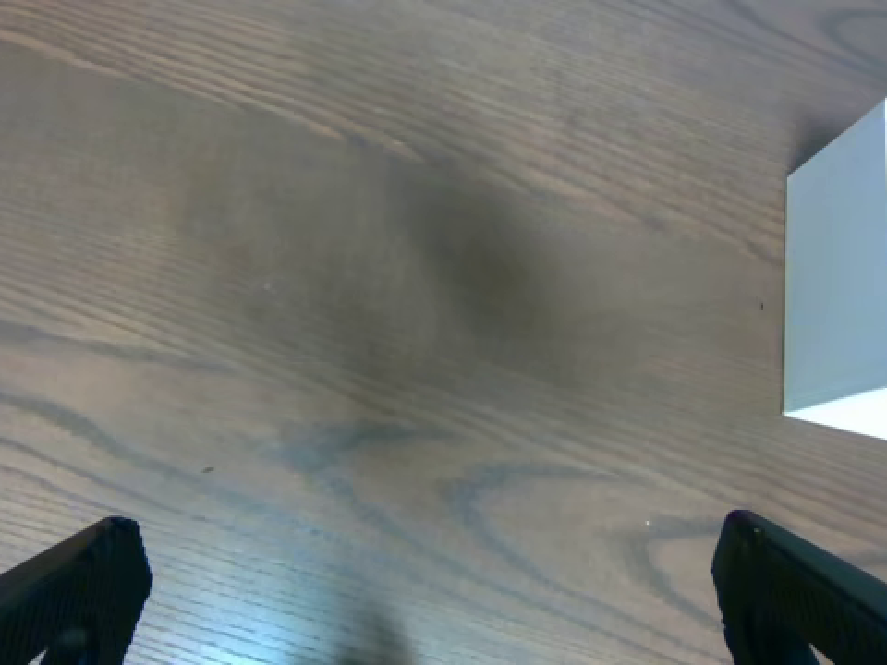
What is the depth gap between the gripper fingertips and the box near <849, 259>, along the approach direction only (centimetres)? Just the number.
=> 28.0
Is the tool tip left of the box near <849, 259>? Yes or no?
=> yes
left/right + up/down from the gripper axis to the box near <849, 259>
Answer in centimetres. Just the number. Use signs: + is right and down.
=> (26.6, 4.8)
